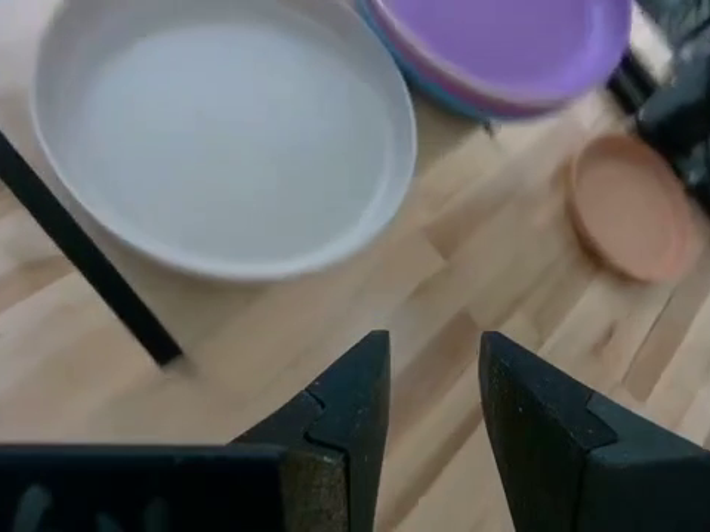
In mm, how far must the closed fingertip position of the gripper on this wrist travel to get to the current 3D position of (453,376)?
345

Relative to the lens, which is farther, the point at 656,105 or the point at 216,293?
the point at 656,105

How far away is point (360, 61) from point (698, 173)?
55.2cm

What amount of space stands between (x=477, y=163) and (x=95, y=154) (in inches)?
14.90

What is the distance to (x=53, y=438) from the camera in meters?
0.33

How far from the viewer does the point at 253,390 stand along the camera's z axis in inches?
14.96

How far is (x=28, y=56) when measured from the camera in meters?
0.40

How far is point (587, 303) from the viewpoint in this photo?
1.673 feet

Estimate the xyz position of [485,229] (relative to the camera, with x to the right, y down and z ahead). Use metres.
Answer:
(0.138, -0.038, 0.494)

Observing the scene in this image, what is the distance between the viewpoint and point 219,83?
279 mm

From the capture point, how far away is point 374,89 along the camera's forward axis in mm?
308

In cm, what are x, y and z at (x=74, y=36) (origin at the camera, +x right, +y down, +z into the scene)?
(-14.3, -11.8, 25.8)

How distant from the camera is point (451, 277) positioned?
0.47 meters

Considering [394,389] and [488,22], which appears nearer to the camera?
[488,22]

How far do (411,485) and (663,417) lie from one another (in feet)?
1.03

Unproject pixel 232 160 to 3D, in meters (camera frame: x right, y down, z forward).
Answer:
(-0.066, -0.058, 0.269)

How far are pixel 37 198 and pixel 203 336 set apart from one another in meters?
0.15

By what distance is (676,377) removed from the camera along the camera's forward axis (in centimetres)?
52.3

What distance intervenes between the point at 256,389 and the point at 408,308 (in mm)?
151

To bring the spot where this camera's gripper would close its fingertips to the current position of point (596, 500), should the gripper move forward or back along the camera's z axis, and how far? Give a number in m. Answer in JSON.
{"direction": "back", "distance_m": 0.053}

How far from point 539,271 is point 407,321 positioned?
6.68 inches

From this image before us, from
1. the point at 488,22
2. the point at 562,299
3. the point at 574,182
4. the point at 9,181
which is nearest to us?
the point at 488,22

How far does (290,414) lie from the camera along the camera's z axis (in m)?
0.07

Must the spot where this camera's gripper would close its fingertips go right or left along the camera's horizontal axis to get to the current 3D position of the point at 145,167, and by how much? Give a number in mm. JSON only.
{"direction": "left", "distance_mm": 126}

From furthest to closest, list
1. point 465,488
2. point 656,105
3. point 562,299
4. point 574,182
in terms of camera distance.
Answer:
point 656,105, point 574,182, point 562,299, point 465,488

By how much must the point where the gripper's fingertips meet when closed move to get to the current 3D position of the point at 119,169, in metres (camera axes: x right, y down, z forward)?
(-0.136, -0.068, 0.140)

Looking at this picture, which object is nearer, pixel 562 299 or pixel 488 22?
pixel 488 22
